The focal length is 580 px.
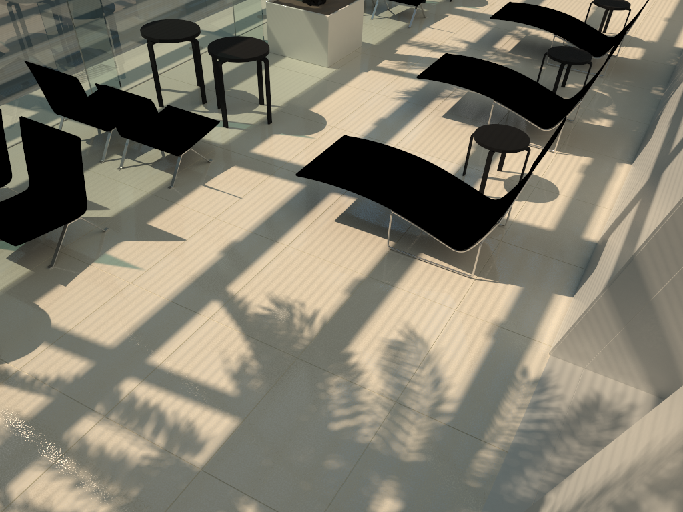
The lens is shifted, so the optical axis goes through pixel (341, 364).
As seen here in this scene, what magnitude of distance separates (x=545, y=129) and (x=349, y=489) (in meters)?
5.05

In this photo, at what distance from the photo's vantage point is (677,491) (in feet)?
4.81

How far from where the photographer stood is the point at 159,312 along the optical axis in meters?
4.63

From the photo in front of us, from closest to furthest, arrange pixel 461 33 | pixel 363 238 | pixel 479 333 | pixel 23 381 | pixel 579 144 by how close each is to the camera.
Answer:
pixel 23 381, pixel 479 333, pixel 363 238, pixel 579 144, pixel 461 33

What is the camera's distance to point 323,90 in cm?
759

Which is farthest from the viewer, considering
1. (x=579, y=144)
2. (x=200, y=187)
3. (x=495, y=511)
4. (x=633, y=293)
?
(x=579, y=144)

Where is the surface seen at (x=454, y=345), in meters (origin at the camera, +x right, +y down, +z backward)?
(0.88, -0.14, -4.51)

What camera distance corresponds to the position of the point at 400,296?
488 cm

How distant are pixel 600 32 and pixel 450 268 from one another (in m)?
6.16

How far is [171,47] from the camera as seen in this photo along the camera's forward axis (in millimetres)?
7733

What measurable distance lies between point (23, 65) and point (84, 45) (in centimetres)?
77

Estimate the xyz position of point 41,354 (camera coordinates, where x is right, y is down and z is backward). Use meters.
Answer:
(-2.21, -0.07, -4.28)

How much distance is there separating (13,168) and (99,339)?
2894 millimetres

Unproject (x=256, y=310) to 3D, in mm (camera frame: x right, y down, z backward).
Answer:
(-686, -435, -4692)

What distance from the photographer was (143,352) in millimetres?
4333

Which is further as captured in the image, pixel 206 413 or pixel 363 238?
pixel 363 238

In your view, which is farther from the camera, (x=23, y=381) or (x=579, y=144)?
(x=579, y=144)

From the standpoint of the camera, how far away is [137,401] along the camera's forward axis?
402 cm

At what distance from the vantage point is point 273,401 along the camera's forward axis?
4.07 metres

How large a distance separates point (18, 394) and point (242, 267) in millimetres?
2013

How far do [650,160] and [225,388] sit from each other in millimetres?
4385

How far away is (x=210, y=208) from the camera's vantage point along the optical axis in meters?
5.65

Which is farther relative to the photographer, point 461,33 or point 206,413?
point 461,33
